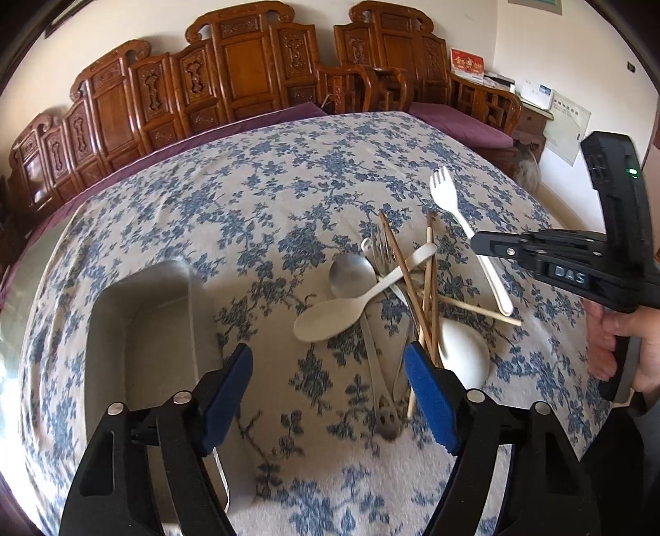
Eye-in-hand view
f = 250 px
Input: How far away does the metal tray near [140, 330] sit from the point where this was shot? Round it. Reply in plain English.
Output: It's roughly 21 centimeters from the lens.
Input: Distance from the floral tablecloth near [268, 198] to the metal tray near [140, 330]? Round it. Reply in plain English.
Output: Approximately 23 centimeters.
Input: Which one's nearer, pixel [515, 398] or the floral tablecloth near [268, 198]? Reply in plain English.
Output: It's pixel [515, 398].
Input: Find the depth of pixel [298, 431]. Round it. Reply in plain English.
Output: It's roughly 16 centimeters from the lens.
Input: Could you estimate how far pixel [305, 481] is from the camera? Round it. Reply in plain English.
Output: I'd say 13 centimeters.
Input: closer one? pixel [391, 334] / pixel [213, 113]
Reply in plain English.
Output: Going with pixel [391, 334].
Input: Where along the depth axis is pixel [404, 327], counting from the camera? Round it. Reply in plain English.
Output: Roughly 21 centimeters.
